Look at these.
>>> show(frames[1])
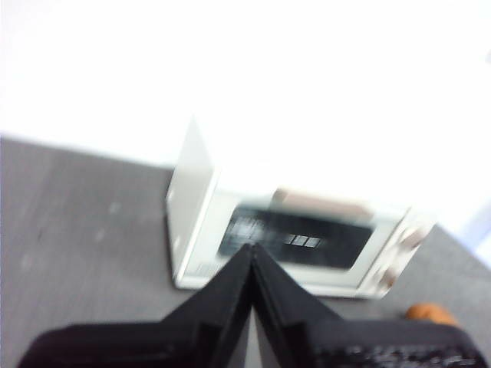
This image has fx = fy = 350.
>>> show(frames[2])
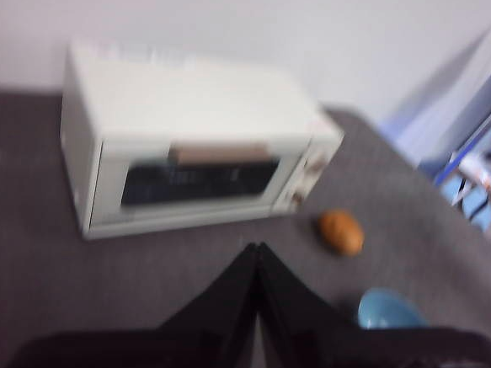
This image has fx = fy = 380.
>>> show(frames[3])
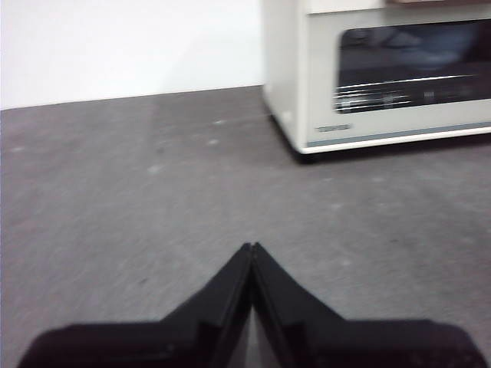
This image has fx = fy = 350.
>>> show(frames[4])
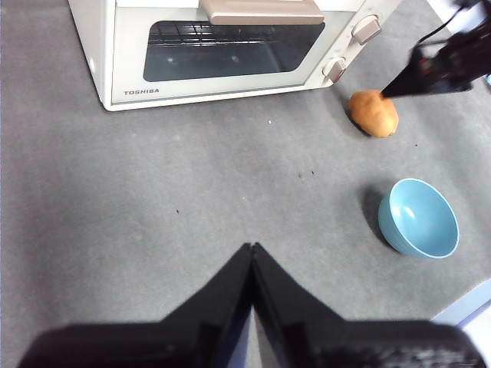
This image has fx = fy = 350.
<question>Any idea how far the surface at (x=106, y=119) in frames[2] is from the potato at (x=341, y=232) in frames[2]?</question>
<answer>43.0 cm</answer>
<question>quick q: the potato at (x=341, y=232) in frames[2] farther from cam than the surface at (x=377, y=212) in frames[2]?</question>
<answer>No</answer>
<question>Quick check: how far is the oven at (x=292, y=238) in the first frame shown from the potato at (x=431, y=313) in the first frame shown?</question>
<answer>27.9 cm</answer>
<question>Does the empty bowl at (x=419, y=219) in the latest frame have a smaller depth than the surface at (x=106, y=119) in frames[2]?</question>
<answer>No</answer>
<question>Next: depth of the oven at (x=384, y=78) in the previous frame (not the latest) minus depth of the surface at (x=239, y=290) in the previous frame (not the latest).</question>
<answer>27.9 cm</answer>
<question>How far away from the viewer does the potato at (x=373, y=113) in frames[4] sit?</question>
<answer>56.8 cm</answer>
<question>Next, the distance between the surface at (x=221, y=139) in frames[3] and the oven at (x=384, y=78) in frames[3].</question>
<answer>23.6 cm</answer>
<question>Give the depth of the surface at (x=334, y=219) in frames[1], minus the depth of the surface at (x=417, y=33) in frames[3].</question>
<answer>11.8 cm</answer>
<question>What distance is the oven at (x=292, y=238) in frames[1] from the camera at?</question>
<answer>47.0 cm</answer>
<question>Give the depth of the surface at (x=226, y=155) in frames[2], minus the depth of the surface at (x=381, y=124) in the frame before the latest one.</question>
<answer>7.9 cm</answer>
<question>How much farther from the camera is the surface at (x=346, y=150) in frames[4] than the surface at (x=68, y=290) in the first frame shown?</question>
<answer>15.7 cm</answer>
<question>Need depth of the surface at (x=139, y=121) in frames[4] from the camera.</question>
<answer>45.6 cm</answer>
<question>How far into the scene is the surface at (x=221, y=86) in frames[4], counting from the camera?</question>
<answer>46.5 cm</answer>
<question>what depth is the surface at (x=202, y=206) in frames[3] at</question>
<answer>37.0 cm</answer>
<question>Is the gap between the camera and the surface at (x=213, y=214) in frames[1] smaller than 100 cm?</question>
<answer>Yes</answer>
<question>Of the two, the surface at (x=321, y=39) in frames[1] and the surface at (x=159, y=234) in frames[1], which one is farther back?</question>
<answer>The surface at (x=321, y=39) in frames[1]</answer>
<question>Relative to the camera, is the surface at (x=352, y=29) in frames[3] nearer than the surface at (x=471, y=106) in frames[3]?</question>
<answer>Yes</answer>
